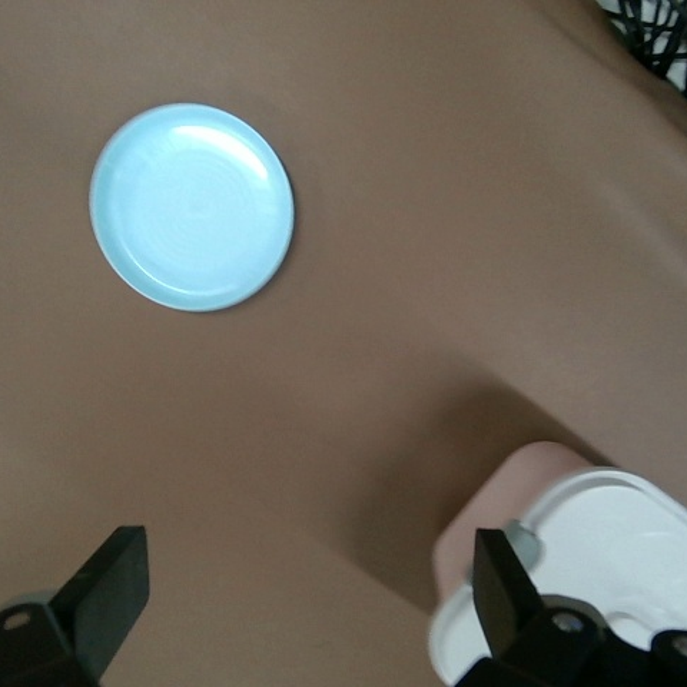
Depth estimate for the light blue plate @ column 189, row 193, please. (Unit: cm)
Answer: Maybe 52.7 cm.
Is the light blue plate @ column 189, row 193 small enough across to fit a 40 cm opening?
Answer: yes
